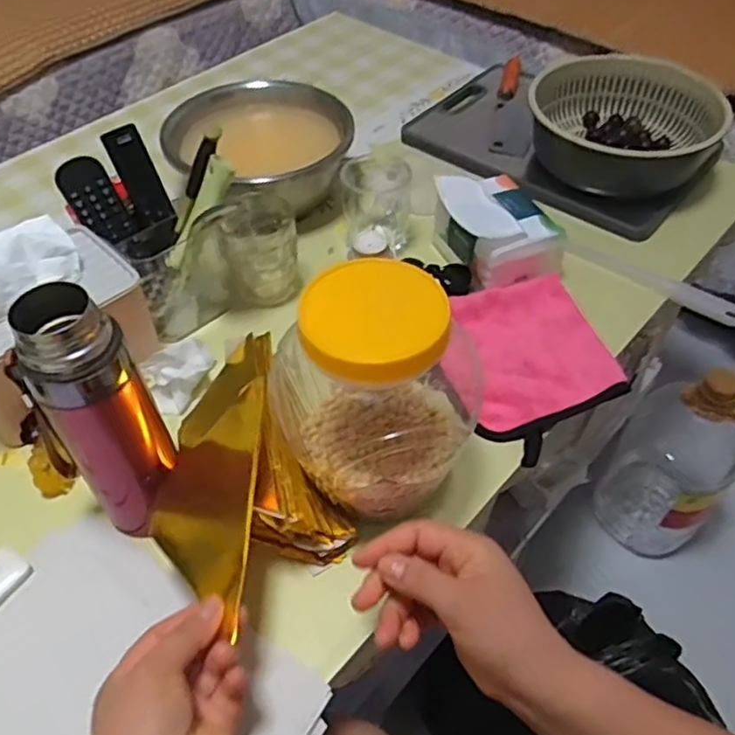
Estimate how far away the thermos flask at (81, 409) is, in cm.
45.5
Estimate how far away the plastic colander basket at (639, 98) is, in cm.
81.6
